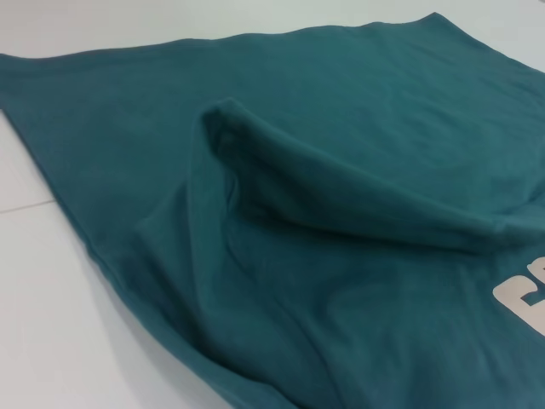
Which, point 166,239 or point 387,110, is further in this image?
point 387,110

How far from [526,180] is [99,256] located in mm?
302

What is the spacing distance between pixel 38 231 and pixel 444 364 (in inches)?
8.53

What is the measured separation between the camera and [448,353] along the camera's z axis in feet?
0.808

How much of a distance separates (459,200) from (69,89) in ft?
0.972

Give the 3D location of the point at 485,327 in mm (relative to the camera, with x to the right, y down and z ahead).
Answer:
(111, 61, 266)

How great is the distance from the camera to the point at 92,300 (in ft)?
0.822

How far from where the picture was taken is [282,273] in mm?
274

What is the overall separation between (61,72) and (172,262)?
0.766 feet

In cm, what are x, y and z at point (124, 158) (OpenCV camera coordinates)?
(-9.3, -3.3, 34.0)

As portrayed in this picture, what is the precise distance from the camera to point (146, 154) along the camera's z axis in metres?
0.347

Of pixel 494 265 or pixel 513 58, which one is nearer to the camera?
pixel 494 265

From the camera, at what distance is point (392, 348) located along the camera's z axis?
24.5 cm

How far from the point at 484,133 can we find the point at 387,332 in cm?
24.6

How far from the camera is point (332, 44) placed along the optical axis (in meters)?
0.540

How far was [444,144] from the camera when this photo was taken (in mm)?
407

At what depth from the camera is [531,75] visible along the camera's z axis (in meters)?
0.543

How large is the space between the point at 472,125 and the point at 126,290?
32.1 cm

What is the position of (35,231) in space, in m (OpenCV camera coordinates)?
(-0.124, 0.013, 0.281)

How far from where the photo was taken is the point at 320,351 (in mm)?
238

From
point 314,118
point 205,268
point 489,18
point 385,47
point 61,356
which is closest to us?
point 61,356

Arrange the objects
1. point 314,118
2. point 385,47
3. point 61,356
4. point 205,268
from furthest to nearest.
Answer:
point 385,47 > point 314,118 > point 205,268 > point 61,356

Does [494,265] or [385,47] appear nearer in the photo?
[494,265]
